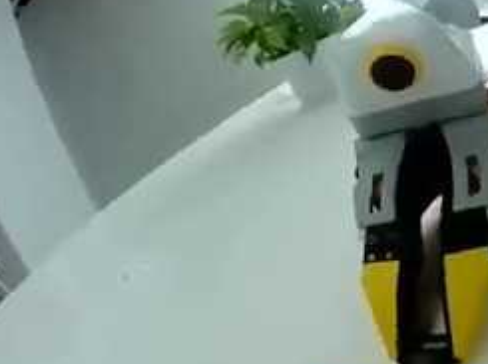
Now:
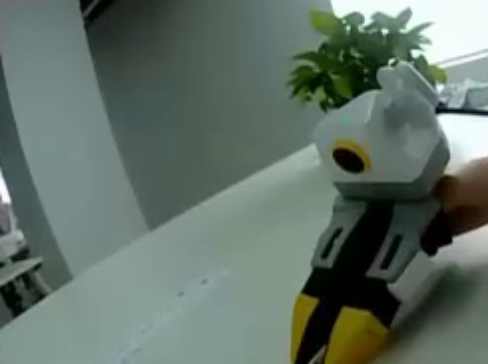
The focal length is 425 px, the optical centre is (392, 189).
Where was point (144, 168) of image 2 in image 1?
[88, 150]
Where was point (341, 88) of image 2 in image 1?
[275, 40]
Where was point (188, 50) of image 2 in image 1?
[120, 24]
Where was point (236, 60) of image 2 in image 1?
[169, 28]
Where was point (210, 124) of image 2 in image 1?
[149, 96]
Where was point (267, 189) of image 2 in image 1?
[210, 155]
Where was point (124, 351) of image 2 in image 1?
[77, 353]
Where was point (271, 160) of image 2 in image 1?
[214, 124]
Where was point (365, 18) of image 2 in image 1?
out of view
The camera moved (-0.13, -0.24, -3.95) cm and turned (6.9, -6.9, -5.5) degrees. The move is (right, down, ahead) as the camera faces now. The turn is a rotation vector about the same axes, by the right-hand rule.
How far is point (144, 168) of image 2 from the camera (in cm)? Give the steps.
In image 1: (88, 150)
Lens distortion: too large to triangulate
Estimated depth ≈ 323.4 cm
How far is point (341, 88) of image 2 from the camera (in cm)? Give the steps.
In image 1: (275, 40)
Lens distortion: too large to triangulate
Estimated depth ≈ 90.3 cm
